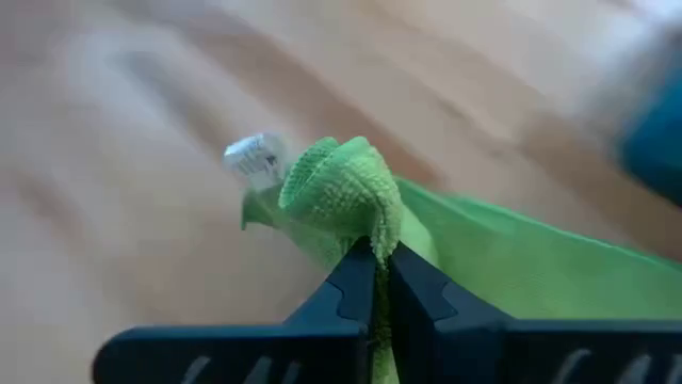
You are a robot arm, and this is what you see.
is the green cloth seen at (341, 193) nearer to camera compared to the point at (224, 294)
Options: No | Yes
Yes
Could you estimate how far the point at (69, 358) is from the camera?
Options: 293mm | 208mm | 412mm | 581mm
208mm
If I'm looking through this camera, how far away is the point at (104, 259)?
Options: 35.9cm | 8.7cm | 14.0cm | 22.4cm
22.4cm
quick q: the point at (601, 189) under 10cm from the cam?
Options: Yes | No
No
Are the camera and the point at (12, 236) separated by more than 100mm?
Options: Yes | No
Yes
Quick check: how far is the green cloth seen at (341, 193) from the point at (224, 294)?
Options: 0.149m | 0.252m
0.149m
